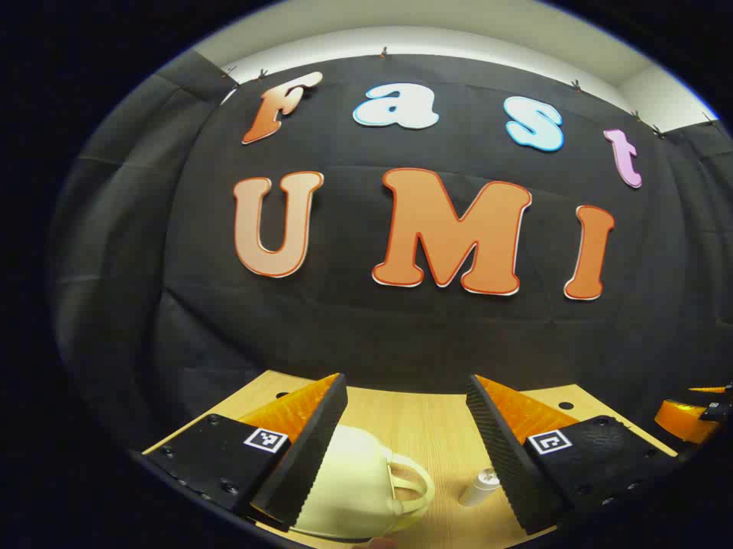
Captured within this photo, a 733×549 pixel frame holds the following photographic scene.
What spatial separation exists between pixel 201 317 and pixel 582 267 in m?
1.15

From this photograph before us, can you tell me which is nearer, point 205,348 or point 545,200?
point 545,200

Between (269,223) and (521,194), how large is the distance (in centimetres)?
62.5

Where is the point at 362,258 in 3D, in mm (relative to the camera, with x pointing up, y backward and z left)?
(41, -570, 10)

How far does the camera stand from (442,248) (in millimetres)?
519

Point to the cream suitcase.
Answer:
(360, 488)

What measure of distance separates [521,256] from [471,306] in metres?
0.19

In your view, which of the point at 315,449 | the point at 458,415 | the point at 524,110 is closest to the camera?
the point at 315,449

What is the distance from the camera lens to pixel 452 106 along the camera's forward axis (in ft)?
1.44

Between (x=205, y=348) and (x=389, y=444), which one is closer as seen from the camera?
(x=389, y=444)

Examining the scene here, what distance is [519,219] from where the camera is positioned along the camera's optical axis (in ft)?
1.53

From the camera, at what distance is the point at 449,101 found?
43.8 cm

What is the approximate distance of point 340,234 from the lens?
57.0cm

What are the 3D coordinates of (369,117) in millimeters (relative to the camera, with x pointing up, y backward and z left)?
(436, -483, 12)

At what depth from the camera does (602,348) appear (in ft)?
1.53

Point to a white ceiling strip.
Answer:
(456, 42)

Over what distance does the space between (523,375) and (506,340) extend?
7.16 inches

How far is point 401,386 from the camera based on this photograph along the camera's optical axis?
647 mm

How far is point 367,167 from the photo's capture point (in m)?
0.52
